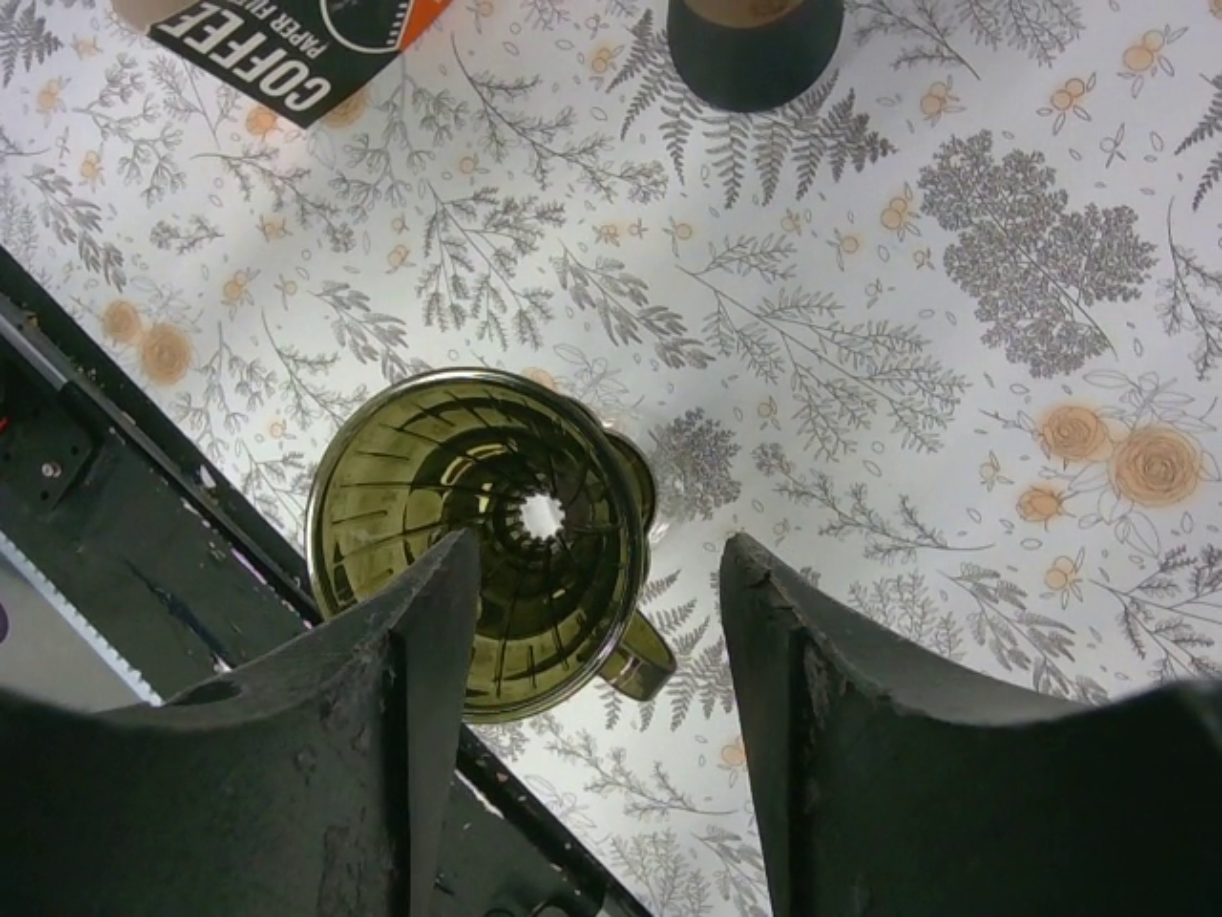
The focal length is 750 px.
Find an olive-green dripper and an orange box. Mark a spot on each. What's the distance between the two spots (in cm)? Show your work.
Olive-green dripper: pixel (482, 449), depth: about 26.7 cm
Orange box: pixel (298, 56), depth: about 39.6 cm
Difference across the image: about 24.4 cm
Depth difference = 39.6 - 26.7 = 12.9 cm
Total distance = sqrt(difference across the image^2 + depth difference^2) = sqrt(24.4^2 + 12.9^2) = 27.6 cm
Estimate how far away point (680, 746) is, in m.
0.423
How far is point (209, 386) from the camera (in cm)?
48.0
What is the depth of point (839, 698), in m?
0.077
